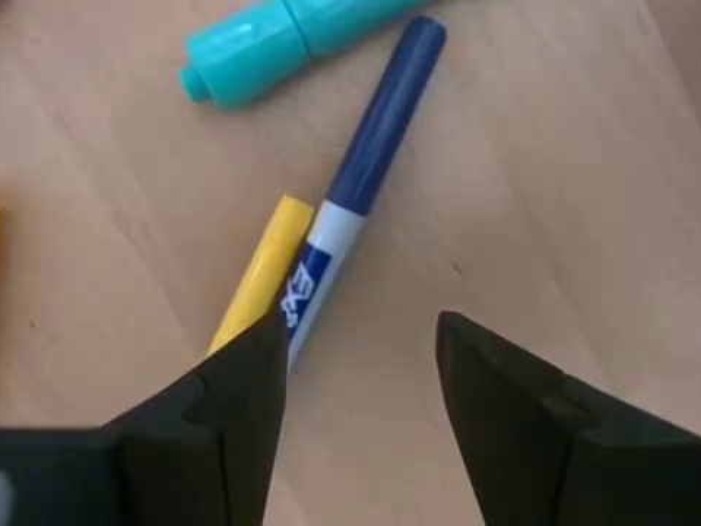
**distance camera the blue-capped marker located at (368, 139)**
Its depth is about 112 mm.

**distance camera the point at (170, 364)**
Its depth is about 127 mm.

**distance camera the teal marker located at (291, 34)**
Its depth is about 102 mm.

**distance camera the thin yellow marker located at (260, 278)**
Its depth is about 117 mm.

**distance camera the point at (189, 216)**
Its depth is about 121 mm.

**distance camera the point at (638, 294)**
Its depth is about 129 mm.

